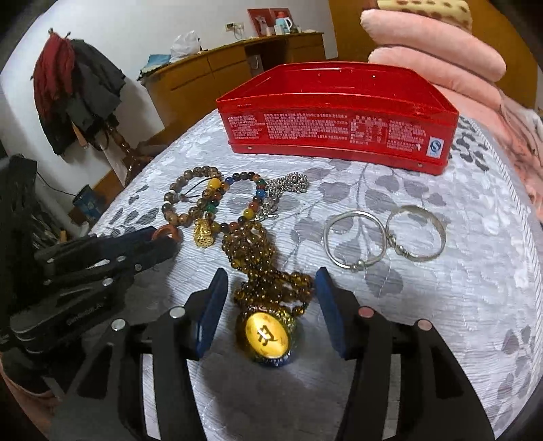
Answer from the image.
- Estimate how far from the lens point column 381, row 138 is. Say it as you would aloud.
- One hundred fifty-five millimetres
- Estimate how far from the lens point column 236, row 84 is. Say it as you would aloud.
- One thousand four hundred fifty-nine millimetres
- Estimate how far from the lens point column 265, row 382 is. Say it as you would aloud.
- Eighty-eight millimetres
- Estimate how far from the lens point column 356, row 147 is. Say it as you would aloud.
- One hundred seventy-four millimetres
- Estimate how far from the lens point column 405, row 189 is. Say it as you would aloud.
- One hundred fifty-two millimetres
